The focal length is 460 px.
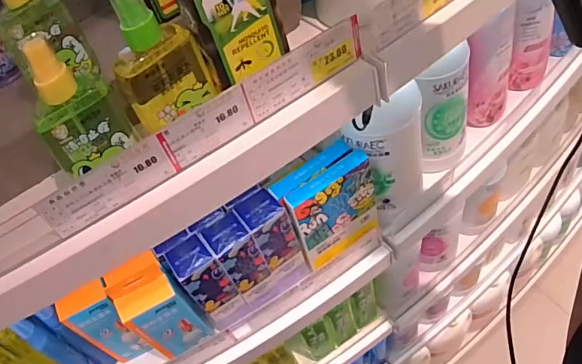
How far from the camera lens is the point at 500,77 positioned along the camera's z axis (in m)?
0.555

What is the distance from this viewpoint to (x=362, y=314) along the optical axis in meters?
0.715

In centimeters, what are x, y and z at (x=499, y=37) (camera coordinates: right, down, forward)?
(25.8, -15.9, 50.4)

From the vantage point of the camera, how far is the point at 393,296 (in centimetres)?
74.9

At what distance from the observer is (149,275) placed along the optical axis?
417mm

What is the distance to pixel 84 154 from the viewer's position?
0.893ft

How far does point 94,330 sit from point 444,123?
1.468ft

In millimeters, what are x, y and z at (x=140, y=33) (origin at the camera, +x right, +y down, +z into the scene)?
(-90, -88, 259)

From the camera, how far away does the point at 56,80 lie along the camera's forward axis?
0.788 feet

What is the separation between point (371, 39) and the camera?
334mm

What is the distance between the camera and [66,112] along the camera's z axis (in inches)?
9.94

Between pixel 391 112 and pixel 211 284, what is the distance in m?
0.237

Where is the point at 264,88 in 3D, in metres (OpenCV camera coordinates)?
(-0.017, -0.061, 0.301)

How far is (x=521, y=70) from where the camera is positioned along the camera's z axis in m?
0.603
